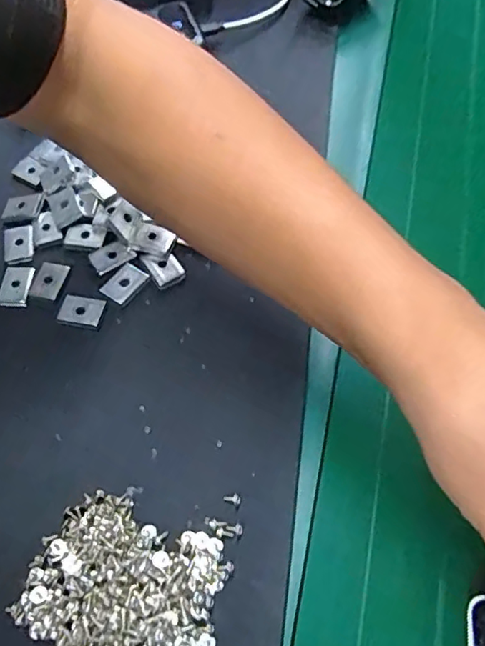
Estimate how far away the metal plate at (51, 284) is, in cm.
36.8
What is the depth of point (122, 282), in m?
0.356
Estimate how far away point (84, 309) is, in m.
0.352
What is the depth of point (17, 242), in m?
0.385
